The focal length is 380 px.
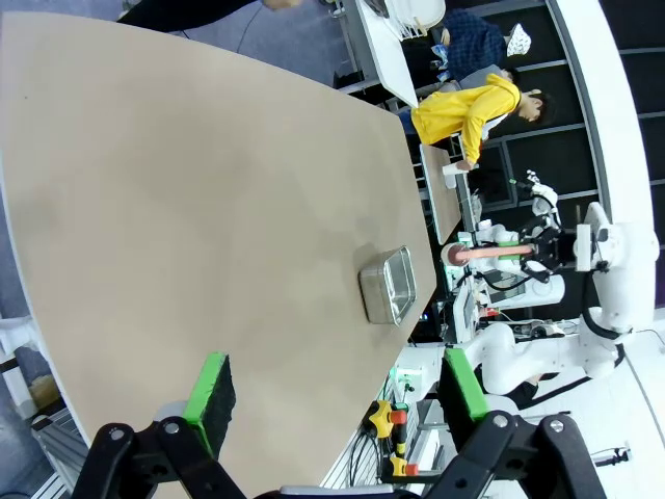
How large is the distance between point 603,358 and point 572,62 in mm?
4162

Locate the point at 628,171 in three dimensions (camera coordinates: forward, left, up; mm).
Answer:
(3134, -3223, 916)

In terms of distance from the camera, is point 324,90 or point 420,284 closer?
point 324,90

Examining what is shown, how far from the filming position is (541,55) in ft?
11.621

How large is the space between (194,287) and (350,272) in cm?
35.2

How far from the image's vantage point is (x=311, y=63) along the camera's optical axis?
286.2 cm

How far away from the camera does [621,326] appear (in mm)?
585

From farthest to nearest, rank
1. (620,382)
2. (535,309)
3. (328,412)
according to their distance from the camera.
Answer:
(535,309) > (620,382) > (328,412)

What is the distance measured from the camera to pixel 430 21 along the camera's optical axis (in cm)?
141.9

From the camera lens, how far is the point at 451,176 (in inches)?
98.19

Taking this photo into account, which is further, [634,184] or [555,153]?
[555,153]

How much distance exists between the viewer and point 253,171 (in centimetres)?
44.8

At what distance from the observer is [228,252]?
38.9 centimetres

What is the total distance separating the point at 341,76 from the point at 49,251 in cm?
370.2

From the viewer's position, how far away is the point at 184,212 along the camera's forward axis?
1.124 feet

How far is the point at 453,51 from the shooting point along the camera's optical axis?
8.140 feet

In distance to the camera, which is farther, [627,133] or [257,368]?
[627,133]

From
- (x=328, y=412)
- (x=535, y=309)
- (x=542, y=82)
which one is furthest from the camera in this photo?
(x=535, y=309)

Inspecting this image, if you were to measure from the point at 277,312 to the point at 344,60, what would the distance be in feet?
12.489

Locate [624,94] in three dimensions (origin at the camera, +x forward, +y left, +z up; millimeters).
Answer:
(2959, -3212, 1764)

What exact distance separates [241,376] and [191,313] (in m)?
0.092

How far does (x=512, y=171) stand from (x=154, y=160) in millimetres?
4637

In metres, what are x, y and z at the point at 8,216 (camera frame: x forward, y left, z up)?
(0.188, 0.219, 0.026)
